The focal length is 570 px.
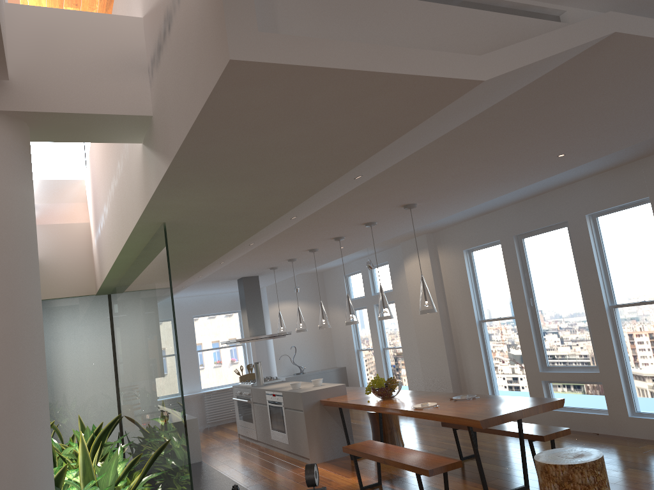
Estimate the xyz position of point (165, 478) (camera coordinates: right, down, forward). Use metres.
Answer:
(-1.07, 1.55, 3.76)

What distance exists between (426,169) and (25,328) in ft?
8.87

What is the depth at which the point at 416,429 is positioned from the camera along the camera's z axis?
7.80 m

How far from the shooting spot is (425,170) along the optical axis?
157 inches

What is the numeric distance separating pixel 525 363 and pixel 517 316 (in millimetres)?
577

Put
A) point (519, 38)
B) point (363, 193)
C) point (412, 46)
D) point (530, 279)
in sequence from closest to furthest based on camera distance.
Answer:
point (412, 46) < point (519, 38) < point (363, 193) < point (530, 279)

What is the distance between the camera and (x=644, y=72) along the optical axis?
2.73 meters

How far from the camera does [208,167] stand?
2376mm

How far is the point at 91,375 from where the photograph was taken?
619cm

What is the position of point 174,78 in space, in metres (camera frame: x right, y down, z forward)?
(-0.57, -0.62, 2.10)

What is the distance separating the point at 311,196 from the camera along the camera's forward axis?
3.15 m

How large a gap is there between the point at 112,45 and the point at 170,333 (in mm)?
1588

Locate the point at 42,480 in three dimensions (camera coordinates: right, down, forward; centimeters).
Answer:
(-108, 89, 215)

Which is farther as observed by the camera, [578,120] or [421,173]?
[421,173]

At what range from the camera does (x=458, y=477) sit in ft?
17.3

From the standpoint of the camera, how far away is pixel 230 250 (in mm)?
4593

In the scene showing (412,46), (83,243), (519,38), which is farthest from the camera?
(83,243)

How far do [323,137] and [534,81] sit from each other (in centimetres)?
113

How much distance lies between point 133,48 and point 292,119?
1043 mm

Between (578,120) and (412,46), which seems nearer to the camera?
(412,46)

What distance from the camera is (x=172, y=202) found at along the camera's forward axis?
2.85m

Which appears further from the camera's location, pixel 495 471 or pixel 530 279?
pixel 530 279

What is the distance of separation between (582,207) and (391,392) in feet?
9.38
